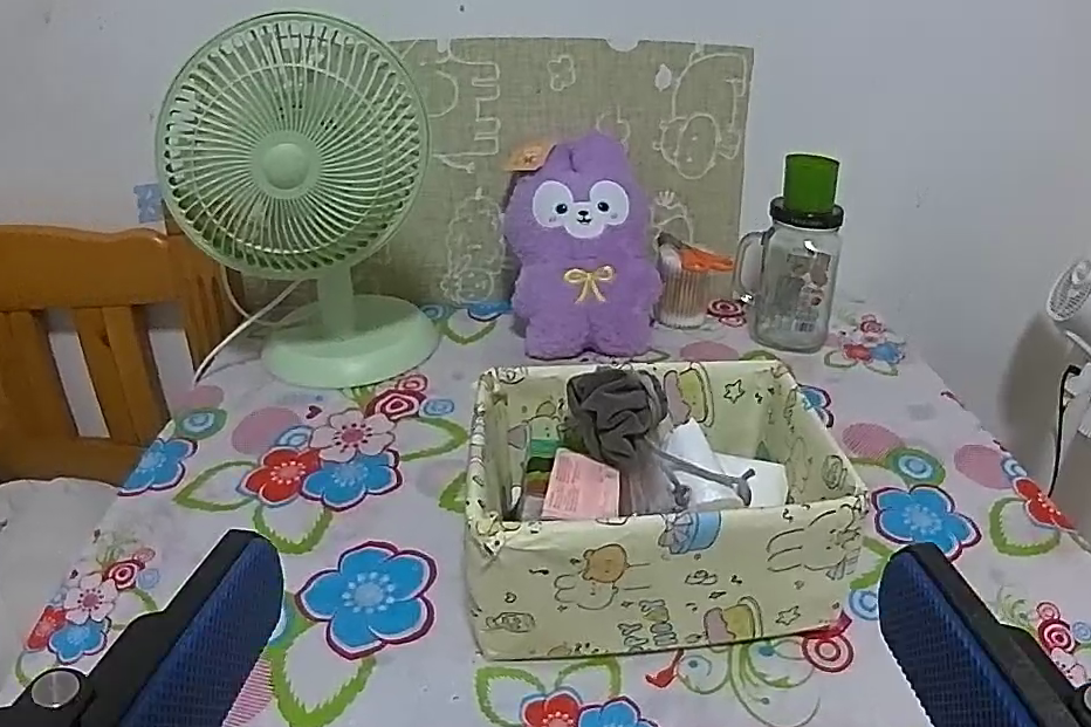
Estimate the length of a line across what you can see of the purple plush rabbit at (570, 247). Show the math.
Actual span ≈ 12.6 cm
Edges: (515, 253), (648, 239)
Span in the image = √((648 − 515)² + (253 − 239)²) = 134 px
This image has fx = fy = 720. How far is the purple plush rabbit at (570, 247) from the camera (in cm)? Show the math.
Distance = focal length × actual span / span in the image = 720 × 12.6 / 134 = 67.7 cm
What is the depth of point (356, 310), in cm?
70.0
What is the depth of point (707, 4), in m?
0.677
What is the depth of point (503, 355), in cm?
67.8
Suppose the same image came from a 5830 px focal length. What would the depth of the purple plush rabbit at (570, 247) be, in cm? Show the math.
Distance = focal length × actual span / span in the image = 5830 × 12.6 / 134 = 548.2 cm
